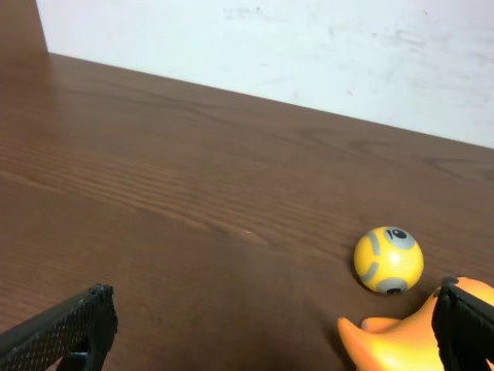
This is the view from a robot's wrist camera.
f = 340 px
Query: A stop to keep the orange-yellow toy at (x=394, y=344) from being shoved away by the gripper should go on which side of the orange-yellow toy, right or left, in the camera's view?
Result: right
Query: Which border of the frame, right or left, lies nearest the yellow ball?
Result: right
